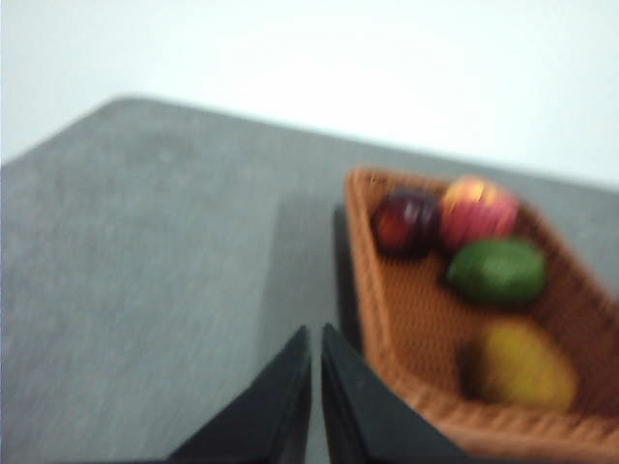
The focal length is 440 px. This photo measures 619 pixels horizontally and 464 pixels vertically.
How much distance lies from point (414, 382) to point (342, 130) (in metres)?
0.562

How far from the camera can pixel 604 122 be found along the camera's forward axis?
71.6 cm

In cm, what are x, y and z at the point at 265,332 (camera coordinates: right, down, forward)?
(-3.6, 7.0, 30.7)

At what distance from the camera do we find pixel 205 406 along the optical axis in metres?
0.248

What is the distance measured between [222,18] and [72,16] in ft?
0.693

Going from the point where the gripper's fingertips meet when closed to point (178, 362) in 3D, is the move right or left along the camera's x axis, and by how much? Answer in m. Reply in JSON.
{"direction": "left", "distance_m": 0.086}

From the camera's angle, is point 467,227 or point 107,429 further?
point 467,227

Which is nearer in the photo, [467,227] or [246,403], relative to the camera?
[246,403]

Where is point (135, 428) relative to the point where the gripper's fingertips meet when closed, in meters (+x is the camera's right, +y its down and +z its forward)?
(-0.095, 0.072, 0.106)

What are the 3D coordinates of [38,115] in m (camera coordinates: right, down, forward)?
(-0.433, -0.183, 0.686)

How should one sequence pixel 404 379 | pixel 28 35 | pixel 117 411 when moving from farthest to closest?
pixel 28 35, pixel 117 411, pixel 404 379

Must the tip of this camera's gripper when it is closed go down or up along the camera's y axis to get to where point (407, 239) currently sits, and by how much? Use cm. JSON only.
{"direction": "up", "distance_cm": 2.4}

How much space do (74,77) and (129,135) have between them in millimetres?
199

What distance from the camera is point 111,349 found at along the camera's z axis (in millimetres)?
268

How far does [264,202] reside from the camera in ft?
1.555

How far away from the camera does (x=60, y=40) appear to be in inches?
25.00

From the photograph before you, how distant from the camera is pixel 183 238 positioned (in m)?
0.384

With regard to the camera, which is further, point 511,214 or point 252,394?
point 511,214

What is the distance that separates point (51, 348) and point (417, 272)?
28.5 cm

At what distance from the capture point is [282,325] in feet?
1.037

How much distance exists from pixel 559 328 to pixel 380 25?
1.599 feet

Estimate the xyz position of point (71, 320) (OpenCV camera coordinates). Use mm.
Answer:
(-157, 56, 282)

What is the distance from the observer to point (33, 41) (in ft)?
2.073

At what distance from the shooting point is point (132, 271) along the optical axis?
334mm

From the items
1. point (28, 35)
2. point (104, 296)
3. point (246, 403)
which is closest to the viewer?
point (246, 403)

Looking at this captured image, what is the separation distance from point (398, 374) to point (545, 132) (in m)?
0.654

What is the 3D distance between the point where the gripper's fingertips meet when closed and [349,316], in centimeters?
22.0
